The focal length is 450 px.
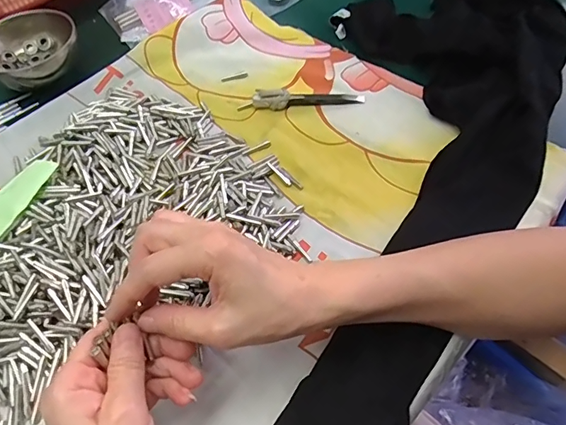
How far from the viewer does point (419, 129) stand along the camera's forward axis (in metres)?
0.411

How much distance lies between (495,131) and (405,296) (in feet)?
0.625

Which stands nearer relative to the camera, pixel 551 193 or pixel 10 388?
pixel 10 388

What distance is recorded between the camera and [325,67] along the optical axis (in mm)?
477

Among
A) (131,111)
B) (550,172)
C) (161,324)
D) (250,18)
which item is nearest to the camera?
(161,324)

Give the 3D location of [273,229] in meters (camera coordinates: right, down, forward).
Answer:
(-0.008, 0.014, 0.357)

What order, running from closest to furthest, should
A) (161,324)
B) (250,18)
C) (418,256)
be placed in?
1. (161,324)
2. (418,256)
3. (250,18)

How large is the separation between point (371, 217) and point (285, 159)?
0.312ft

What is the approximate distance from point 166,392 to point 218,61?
360 millimetres

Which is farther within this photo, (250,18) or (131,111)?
(250,18)

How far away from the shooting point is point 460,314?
27.6 cm

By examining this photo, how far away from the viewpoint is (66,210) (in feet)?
1.191

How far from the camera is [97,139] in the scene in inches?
16.48

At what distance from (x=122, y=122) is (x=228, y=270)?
263mm

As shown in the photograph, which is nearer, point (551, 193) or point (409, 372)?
point (409, 372)

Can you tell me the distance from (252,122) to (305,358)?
23.5 cm

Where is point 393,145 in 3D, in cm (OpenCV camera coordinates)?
(9.7, -5.9, 39.8)

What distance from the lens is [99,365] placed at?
24.3cm

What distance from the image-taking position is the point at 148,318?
25.1 centimetres

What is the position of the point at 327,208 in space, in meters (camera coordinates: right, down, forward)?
(0.036, -0.003, 0.373)

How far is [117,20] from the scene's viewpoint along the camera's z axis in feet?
1.786

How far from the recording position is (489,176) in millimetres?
370

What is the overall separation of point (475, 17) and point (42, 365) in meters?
0.478
